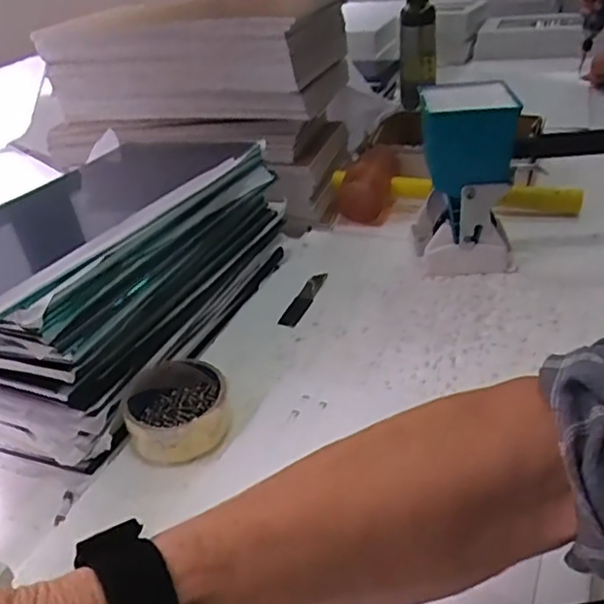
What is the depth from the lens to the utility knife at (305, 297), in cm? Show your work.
Opposite edges: (323, 273), (284, 326)
Actual size across the view ≈ 7.1 cm
Apparent size = √((323 − 284)² + (326 − 273)²) = 66 px
Focal length ≈ 620 px
Depth = focal length × actual size / apparent size = 620 × 7.1 / 66 = 66.7 cm
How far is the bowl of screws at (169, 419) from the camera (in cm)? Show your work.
Opposite edges: (121, 411), (231, 410)
Actual size across the view ≈ 9.0 cm
Apparent size = √((231 − 121)² + (411 − 410)²) = 110 px
Depth = focal length × actual size / apparent size = 620 × 9.0 / 110 = 50.7 cm
